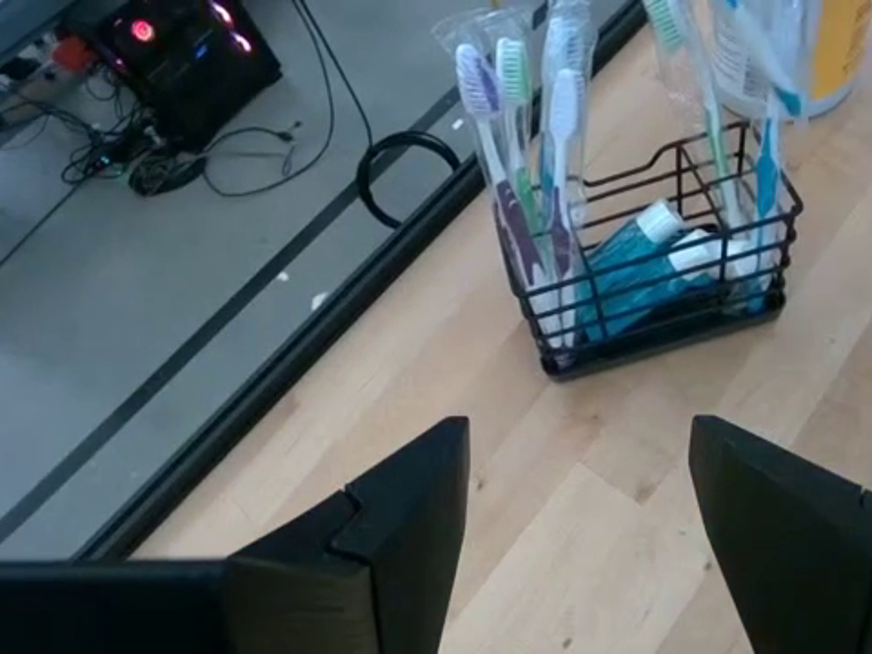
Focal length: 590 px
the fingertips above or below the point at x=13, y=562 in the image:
above
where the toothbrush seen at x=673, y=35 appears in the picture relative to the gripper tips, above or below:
above
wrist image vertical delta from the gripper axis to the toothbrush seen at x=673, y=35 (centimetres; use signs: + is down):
-9
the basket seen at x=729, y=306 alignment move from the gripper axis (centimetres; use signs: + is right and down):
(11, 5)
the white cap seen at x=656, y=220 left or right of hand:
right
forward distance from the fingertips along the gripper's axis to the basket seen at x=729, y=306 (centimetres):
24
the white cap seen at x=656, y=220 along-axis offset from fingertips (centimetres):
25
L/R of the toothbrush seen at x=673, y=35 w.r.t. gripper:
right
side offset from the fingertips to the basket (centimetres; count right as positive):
11
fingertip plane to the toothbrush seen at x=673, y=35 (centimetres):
23
